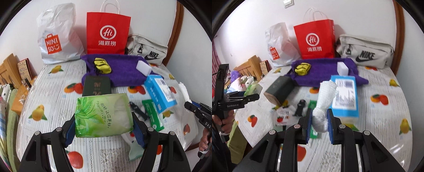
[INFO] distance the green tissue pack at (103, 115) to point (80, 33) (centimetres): 53.0
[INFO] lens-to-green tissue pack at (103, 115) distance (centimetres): 9.5
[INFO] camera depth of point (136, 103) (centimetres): 27.9
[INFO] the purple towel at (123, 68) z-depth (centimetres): 39.4
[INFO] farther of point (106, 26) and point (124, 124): point (106, 26)
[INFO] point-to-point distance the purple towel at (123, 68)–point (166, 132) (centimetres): 35.0
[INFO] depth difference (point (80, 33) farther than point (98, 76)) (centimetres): 15.5
